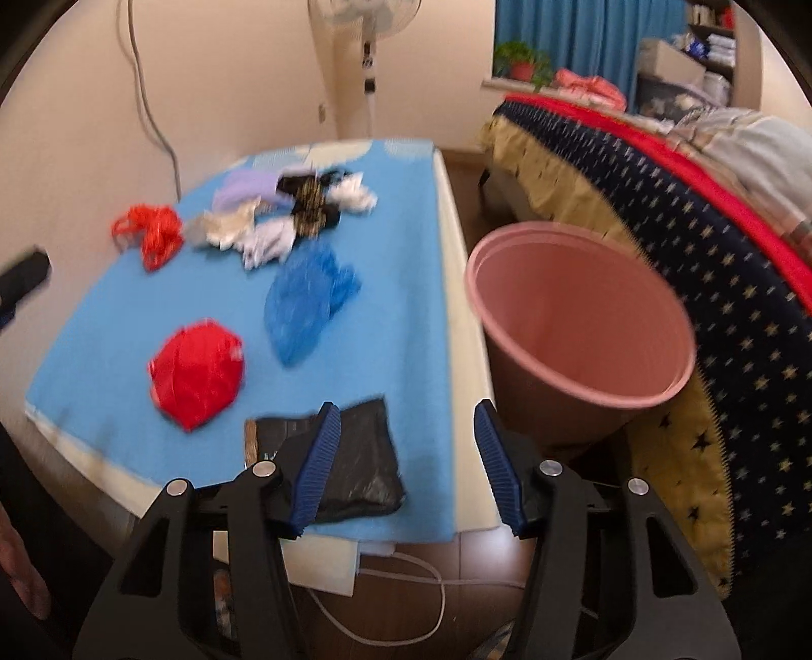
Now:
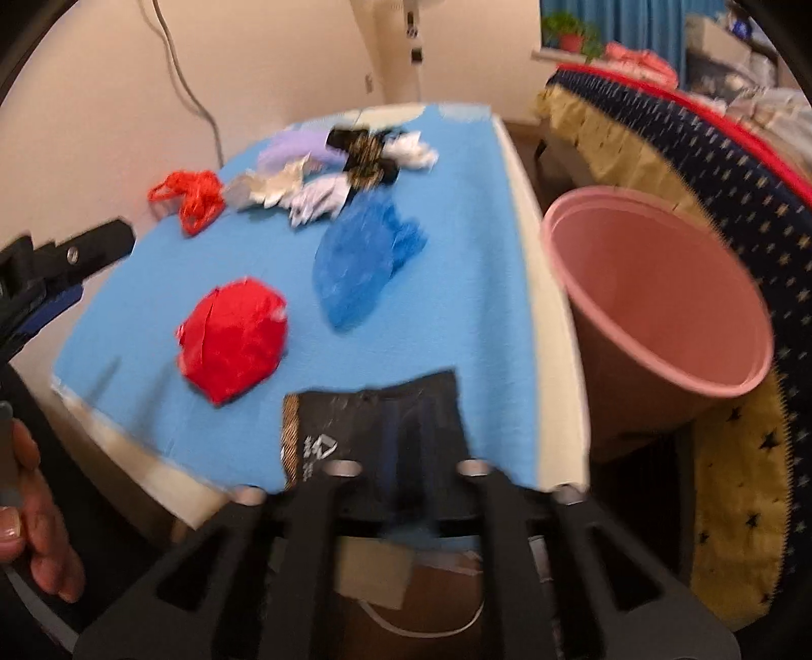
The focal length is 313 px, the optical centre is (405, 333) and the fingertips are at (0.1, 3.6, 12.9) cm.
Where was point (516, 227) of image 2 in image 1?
[441, 269]
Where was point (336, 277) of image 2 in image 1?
[284, 320]
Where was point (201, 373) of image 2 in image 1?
[173, 404]
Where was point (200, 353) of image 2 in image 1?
[171, 386]
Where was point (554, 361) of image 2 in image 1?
[467, 388]
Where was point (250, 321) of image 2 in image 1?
[213, 359]
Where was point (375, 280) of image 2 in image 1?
[316, 324]
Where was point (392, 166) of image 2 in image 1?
[334, 211]
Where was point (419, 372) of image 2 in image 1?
[354, 399]
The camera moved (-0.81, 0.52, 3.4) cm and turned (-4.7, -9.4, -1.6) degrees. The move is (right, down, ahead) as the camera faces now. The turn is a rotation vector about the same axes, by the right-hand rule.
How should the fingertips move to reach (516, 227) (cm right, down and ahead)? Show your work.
In image 1: (441, 269)
Lens distortion: too large to triangulate
Estimated depth ~ 20.6 cm
Right of the camera ~ 8.0 cm
Down from the camera ~ -7.7 cm
From the fingertips = (right, down, depth) - fingertips = (8.0, -7.7, 20.6) - (0.1, 3.6, 12.9) = (7.9, -11.3, 7.7) cm
Between the fingers? no
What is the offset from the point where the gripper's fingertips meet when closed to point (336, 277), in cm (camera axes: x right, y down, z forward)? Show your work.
In image 1: (284, 320)
Lens distortion: small
Corrected for the turn = (284, 320) rotated by (4.7, 9.4, 1.6) degrees = (340, 293)
Disparity in y = 293 - 277 = 16 px
Pixels from centre = 293 - 333 = -40 px
Depth = (focal length * move down - pixels from centre * move ahead) / disparity = (313 * 0.52 - (-40) * 3.4) / 16 = (162.76 - (-136)) / 16 = 298.76 / 16 = 18.7 cm
Right of the camera ~ -4.2 cm
Down from the camera ~ -3.5 cm
From the fingertips = (right, down, depth) - fingertips = (-4.2, -3.5, 18.7) - (0.1, 3.6, 12.9) = (-4.3, -7.1, 5.8) cm
Between the fingers? no
